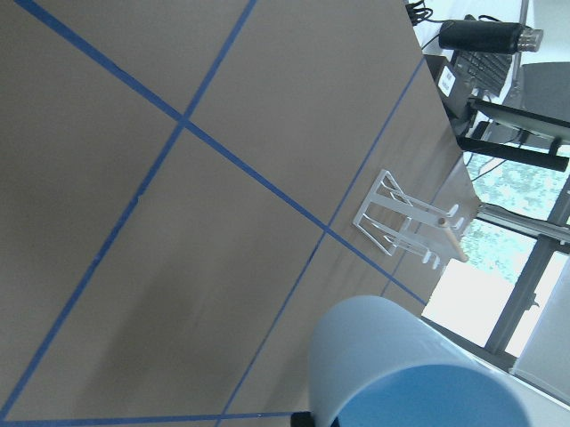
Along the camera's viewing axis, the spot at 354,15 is 25.3 in out.
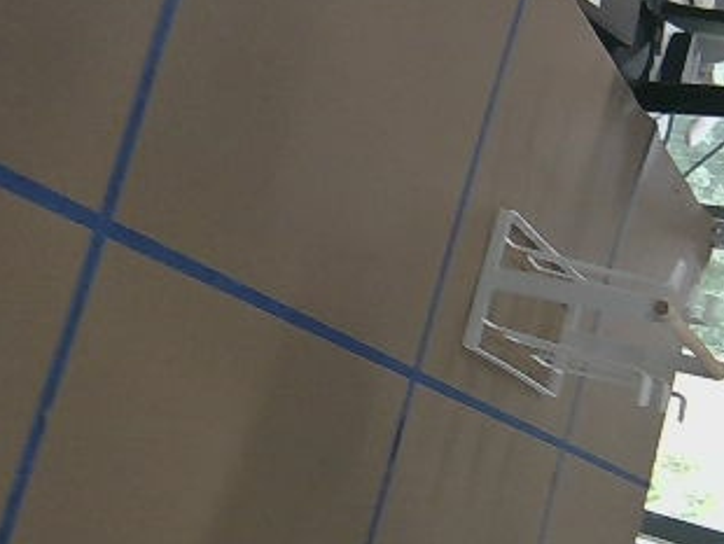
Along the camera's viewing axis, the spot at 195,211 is 25.1 in out.
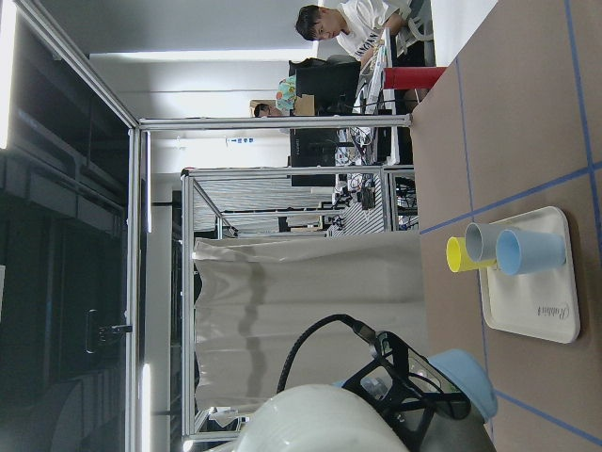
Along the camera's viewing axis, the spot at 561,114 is 27.4 in out.
